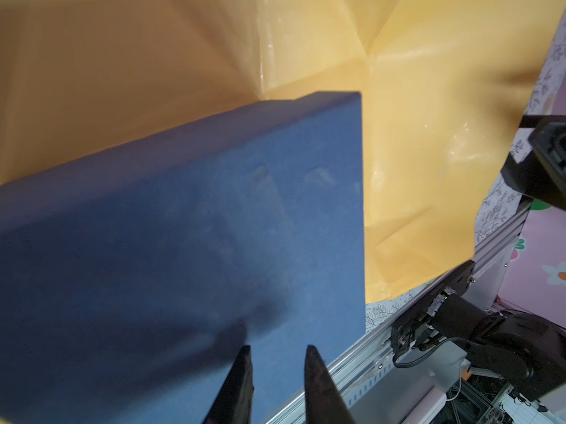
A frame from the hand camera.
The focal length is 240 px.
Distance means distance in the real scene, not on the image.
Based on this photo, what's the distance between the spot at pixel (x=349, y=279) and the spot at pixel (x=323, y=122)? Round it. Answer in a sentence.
They're about 0.07 metres apart.

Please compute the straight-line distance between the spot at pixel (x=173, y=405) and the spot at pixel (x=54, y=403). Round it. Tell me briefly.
About 0.04 metres.

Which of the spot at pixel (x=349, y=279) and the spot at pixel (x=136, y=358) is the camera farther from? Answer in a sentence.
It's the spot at pixel (x=349, y=279).

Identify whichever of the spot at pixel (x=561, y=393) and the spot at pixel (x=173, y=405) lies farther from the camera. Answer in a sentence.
That would be the spot at pixel (x=561, y=393).

